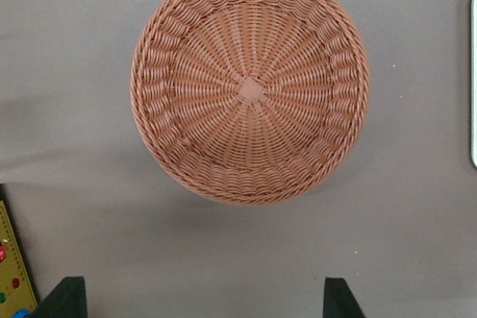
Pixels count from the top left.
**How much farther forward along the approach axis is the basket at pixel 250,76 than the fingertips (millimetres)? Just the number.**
386

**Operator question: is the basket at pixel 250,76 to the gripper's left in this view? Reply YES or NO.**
NO.

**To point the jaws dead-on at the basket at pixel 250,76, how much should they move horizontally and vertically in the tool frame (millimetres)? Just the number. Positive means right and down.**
[30, -92]

